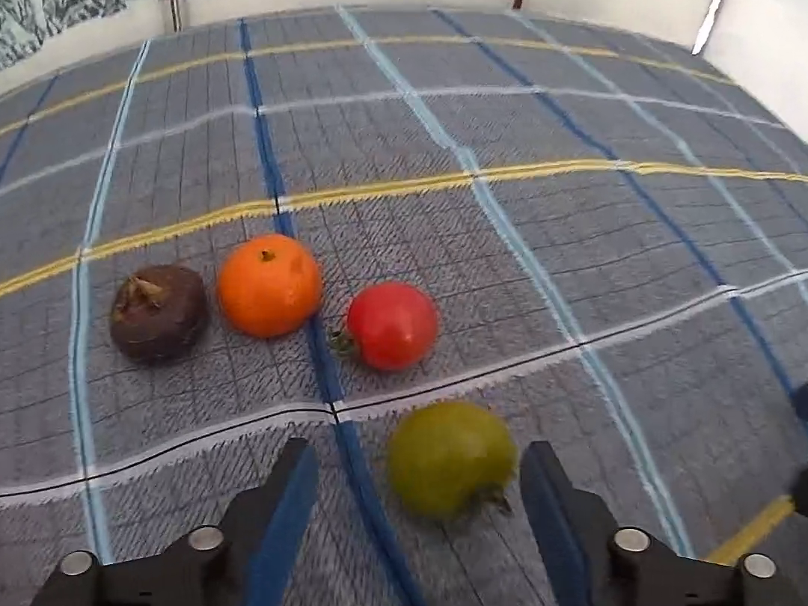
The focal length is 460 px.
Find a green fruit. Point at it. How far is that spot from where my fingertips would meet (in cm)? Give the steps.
Where the fingertips would meet: pixel (416, 449), depth ≈ 13.1 cm
Green fruit: pixel (450, 455), depth ≈ 12.0 cm
Ahead = object depth − fingertip depth = 12.0 − 13.1 = -1.1 cm
Right of the fingertips ≈ 0.9 cm
Down from the fingertips ≈ -0.1 cm
Total distance = √(ahead² + right² + down²) = √((-1.1)² + 0.9² + (-0.1)²) = 1.4 cm
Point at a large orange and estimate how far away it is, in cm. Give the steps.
Location: (267, 286)
Edge pixels: (222, 309), (316, 262)
Span in pixels = √((316 − 222)² + (309 − 262)²) = 105 px
Real span ≈ 3.8 cm
Depth = focal length × real span / span in pixels = 460 × 3.8 / 105 = 16.6 cm
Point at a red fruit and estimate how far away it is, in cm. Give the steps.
Location: (392, 324)
Edge pixels: (348, 311), (434, 341)
Span in pixels = √((434 − 348)² + (341 − 311)²) = 91 px
Real span ≈ 3.1 cm
Depth = focal length × real span / span in pixels = 460 × 3.1 / 91 = 15.7 cm
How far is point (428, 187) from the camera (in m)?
0.23
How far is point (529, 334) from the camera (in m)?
0.18
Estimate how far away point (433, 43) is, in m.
0.36
